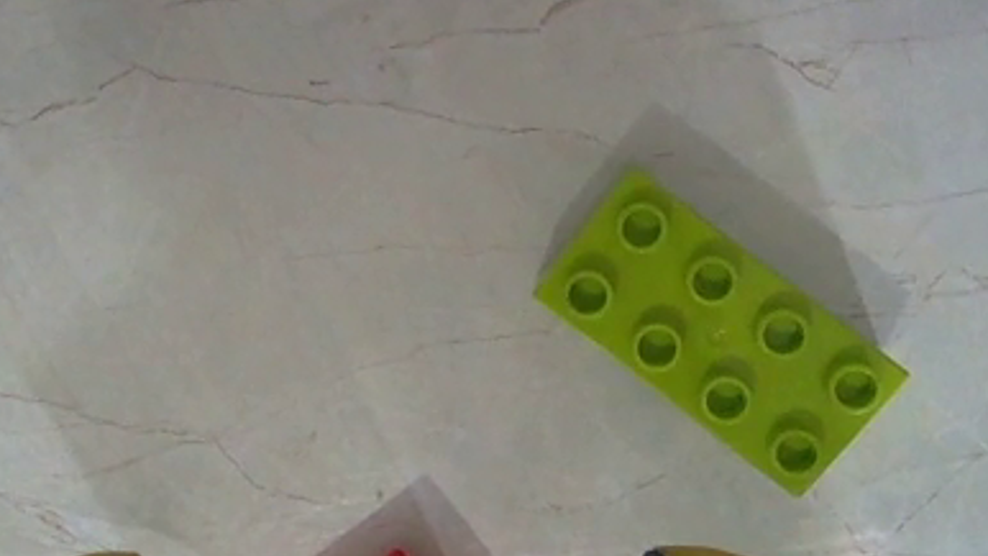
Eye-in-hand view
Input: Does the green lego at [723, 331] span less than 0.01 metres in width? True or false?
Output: false
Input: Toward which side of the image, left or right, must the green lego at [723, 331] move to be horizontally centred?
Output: left
